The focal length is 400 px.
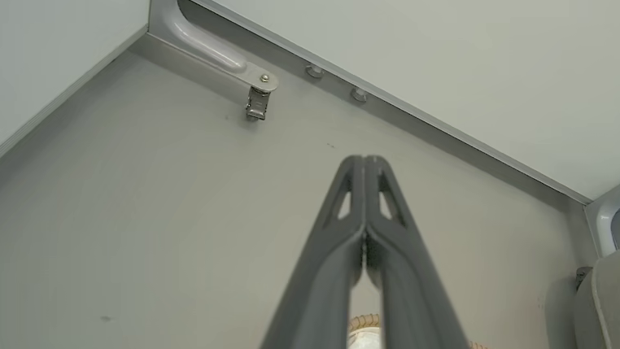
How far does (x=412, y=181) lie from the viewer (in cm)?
69.6

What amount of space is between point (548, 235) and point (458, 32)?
44.5 centimetres

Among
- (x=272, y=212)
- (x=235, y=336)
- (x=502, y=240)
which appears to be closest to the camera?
(x=235, y=336)

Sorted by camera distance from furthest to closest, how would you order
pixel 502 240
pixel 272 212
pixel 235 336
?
1. pixel 502 240
2. pixel 272 212
3. pixel 235 336

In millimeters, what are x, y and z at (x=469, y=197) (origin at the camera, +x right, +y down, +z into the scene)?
(303, 43, 731)

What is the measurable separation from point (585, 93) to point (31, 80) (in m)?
0.809

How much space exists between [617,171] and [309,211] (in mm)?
645

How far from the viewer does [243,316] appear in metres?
0.458

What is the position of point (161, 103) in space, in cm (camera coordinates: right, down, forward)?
(-20.7, -10.0, 58.7)

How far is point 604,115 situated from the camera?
2.187ft

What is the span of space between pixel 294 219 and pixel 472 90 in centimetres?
42.1

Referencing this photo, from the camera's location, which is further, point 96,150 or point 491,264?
point 491,264

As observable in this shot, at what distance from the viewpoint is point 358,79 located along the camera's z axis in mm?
779

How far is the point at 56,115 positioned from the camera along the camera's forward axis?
1.690ft

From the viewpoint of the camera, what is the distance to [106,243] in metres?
0.453

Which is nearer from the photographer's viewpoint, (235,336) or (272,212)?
(235,336)

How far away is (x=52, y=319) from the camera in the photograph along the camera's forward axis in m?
0.394

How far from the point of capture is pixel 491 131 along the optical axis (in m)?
0.771

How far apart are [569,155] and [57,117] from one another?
34.04 inches

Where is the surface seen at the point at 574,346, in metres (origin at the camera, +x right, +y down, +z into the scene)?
(0.436, 0.285, 0.606)

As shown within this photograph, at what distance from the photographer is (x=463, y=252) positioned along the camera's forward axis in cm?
64.0

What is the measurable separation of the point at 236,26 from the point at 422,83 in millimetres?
369
